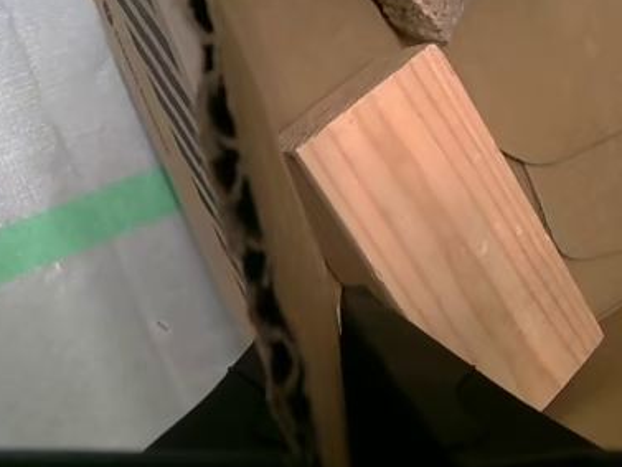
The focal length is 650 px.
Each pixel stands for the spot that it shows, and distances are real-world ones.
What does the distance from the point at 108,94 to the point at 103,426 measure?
12.1cm

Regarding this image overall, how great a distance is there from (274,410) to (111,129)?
0.190 metres

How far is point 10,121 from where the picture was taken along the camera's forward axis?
0.220 meters

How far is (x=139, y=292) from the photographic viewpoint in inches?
9.23

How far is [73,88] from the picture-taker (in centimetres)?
22.7

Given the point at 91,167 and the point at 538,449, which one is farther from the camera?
the point at 91,167

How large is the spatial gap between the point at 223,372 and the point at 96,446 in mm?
53

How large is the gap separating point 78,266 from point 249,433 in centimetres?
18.5

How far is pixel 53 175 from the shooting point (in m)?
0.225

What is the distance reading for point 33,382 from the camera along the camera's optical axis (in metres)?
0.223

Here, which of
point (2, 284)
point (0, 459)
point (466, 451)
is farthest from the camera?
point (2, 284)

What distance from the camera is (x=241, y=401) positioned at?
0.066m

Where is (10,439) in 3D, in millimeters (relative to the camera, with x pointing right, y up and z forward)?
(-106, -73, 221)

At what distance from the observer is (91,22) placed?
22.9 cm

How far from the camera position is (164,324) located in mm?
237

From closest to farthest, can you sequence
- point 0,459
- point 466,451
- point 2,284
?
1. point 0,459
2. point 466,451
3. point 2,284

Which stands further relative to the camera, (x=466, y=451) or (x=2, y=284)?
(x=2, y=284)

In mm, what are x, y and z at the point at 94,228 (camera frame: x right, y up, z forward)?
(-79, 2, 230)

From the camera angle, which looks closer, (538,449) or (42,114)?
(538,449)

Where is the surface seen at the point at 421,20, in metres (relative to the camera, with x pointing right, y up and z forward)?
(0.040, 0.078, 0.236)

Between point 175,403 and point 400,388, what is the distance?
0.185 metres

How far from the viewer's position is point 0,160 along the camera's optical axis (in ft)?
0.720

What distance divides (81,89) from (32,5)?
0.035 metres
